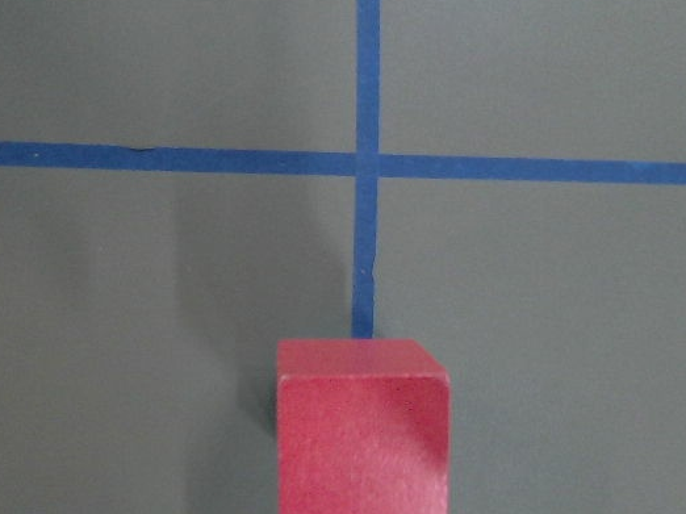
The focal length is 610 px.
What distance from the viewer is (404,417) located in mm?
191

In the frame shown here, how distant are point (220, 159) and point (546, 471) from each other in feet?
0.678

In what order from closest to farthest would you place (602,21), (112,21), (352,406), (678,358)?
(352,406) < (112,21) < (602,21) < (678,358)

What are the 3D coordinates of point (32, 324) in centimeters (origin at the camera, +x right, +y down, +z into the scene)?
(-13.0, 2.8, 25.5)

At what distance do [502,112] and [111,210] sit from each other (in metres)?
0.173

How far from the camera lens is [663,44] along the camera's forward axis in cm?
27.3

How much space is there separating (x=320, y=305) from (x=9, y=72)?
15.8cm

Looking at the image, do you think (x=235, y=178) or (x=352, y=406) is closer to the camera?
(x=352, y=406)

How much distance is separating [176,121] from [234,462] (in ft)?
0.492

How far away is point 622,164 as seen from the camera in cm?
27.7

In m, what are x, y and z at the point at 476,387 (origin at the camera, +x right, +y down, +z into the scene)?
(0.061, 0.060, 0.280)

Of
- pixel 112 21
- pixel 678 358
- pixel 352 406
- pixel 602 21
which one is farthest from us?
pixel 678 358

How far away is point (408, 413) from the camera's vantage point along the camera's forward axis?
19.1cm

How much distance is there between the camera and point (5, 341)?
0.255 m

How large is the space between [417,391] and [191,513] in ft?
0.461

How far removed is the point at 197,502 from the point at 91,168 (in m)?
0.152

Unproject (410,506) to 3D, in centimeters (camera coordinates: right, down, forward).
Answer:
(2.1, 7.9, 19.3)

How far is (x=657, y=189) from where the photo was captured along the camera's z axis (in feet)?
0.918

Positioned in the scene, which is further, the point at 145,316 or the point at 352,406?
the point at 145,316

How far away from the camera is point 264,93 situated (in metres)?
0.257

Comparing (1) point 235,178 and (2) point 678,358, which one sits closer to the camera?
(1) point 235,178

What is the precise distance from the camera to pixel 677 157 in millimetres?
279

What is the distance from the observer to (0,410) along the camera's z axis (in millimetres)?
257
